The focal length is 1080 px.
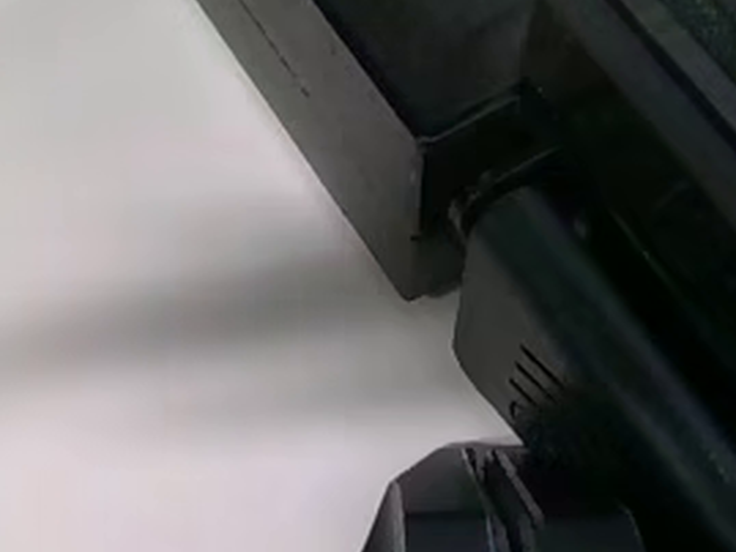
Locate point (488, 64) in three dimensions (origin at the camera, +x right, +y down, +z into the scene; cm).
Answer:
(0.9, -1.6, 8.8)

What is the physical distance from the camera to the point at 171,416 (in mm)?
106

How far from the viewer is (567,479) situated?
0.279 feet

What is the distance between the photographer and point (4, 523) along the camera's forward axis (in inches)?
3.99

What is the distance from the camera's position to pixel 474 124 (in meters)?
0.086

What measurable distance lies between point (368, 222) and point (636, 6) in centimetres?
3.2

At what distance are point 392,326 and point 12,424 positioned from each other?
39mm

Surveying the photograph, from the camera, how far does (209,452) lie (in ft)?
0.342

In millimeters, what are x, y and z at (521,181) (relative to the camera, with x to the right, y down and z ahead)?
(12, -7, 88)

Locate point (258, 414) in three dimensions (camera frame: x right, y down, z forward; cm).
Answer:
(-1.1, 1.4, 10.6)

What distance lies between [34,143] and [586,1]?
0.209ft

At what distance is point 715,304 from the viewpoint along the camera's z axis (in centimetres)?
7.7

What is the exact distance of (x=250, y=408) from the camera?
106 millimetres

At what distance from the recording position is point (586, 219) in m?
0.084

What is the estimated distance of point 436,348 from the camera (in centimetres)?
10.7

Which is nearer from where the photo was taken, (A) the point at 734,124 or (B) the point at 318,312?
(A) the point at 734,124

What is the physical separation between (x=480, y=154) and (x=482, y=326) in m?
0.014

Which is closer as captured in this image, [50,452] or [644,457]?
[644,457]

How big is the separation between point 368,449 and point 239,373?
1.5cm

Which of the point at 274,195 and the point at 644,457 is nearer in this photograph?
the point at 644,457

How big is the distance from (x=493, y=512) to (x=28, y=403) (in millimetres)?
51
